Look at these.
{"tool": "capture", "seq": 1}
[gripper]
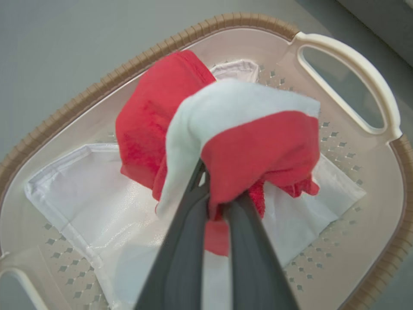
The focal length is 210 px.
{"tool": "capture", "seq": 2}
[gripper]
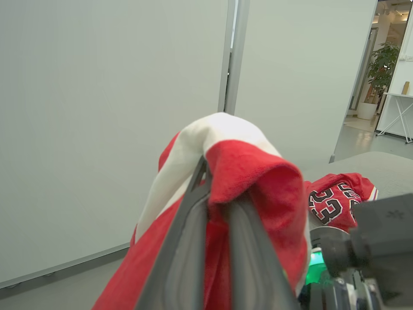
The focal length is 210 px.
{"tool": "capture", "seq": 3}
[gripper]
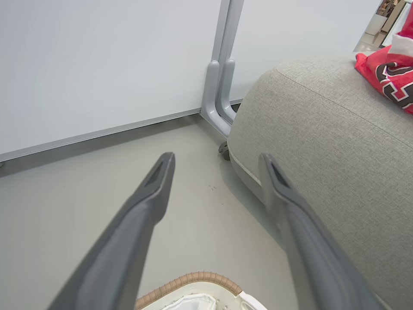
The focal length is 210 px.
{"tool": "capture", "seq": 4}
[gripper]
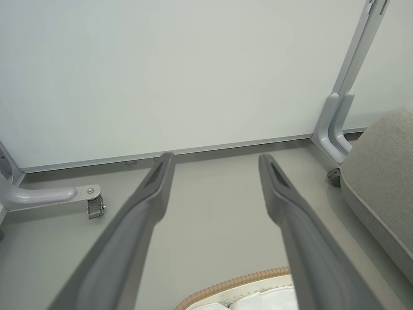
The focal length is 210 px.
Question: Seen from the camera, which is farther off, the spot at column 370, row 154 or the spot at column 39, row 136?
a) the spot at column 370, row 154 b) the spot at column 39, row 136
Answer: b

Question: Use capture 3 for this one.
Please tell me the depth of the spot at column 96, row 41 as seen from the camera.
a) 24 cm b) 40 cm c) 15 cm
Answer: b

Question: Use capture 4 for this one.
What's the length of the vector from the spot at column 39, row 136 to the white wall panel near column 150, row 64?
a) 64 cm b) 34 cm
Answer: b

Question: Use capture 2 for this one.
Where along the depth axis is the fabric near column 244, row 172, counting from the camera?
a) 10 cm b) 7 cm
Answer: b

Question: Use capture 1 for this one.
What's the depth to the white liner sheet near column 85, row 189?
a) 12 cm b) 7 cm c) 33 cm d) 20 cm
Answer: d

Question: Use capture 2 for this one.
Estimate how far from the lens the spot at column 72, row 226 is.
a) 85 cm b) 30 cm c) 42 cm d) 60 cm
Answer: d

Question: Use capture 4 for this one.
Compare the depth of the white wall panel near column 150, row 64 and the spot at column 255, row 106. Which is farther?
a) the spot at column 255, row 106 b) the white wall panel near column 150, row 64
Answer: a

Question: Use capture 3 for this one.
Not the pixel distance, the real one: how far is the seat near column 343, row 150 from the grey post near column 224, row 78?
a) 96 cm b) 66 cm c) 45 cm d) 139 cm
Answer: c

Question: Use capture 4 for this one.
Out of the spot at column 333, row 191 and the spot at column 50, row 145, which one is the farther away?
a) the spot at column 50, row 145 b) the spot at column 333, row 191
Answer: b

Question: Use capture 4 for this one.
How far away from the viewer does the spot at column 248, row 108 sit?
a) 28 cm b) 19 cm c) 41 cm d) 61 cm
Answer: d

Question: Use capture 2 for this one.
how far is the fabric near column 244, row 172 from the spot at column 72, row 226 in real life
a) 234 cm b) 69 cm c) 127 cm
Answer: b

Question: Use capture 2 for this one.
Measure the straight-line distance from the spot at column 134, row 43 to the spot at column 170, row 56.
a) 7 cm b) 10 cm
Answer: b

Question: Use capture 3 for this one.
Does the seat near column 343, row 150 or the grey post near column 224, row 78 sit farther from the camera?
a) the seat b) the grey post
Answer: b

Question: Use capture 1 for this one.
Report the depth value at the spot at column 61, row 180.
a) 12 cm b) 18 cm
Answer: b

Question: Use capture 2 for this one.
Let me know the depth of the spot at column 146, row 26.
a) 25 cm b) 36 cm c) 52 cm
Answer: c

